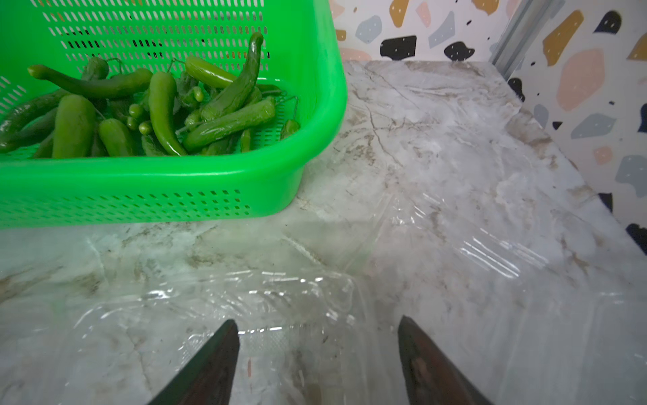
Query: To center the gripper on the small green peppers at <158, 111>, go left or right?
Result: left
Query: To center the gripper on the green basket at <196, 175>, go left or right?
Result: left
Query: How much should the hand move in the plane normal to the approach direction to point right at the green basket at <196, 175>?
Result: left 57 millimetres / up 51 millimetres
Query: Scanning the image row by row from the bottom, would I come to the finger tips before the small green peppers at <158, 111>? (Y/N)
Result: Y
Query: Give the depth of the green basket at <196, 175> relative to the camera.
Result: 103 millimetres
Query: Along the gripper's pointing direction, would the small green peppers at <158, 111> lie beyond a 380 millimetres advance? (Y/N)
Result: N
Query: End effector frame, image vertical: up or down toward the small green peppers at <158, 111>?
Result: up
